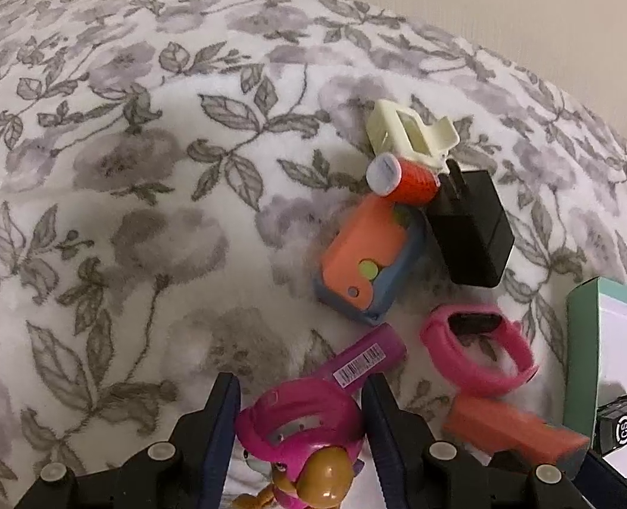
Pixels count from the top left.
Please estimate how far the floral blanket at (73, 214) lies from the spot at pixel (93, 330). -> 0.075 m
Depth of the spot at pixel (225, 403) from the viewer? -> 0.098 m
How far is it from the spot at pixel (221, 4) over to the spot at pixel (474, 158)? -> 0.279 m
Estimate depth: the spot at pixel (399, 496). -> 0.066 m
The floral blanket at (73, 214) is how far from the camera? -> 0.185 m
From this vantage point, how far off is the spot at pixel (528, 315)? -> 0.196 m
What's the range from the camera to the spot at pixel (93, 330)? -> 0.161 m
